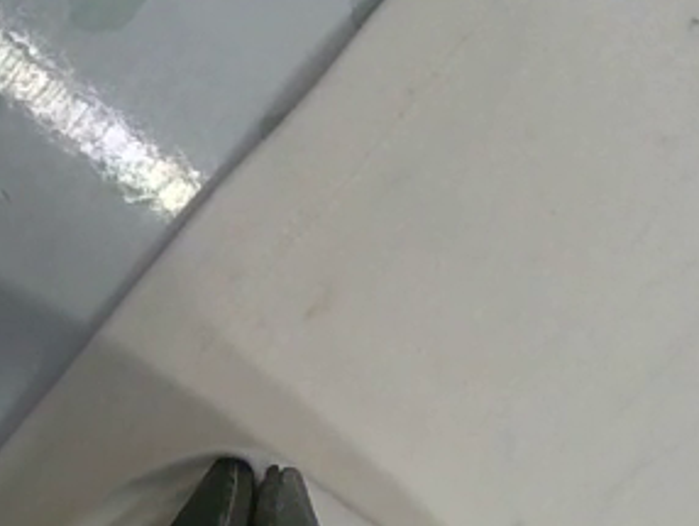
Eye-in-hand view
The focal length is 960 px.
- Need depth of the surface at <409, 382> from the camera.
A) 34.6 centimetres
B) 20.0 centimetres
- B
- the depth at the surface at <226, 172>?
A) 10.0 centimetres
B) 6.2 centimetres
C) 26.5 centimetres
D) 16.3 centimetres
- D
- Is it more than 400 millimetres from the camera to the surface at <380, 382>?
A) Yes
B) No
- B
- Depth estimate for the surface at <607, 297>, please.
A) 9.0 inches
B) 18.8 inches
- A
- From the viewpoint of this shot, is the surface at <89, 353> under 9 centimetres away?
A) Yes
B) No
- B
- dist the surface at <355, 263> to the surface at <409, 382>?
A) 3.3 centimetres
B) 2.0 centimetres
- A
